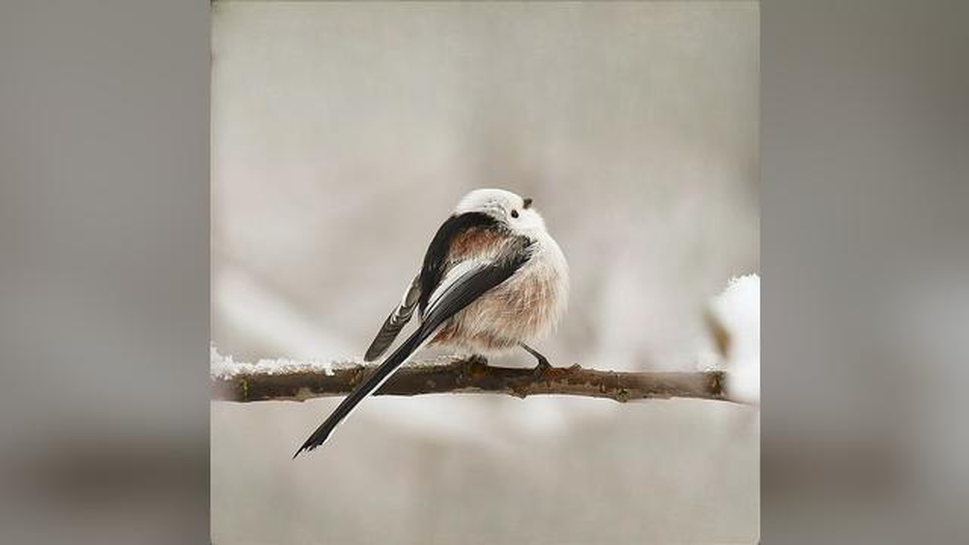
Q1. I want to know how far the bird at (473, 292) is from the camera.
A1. about 38.6 centimeters

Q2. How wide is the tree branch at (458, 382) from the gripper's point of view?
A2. about 1.3 centimeters

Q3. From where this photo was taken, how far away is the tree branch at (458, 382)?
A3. about 38.5 centimeters

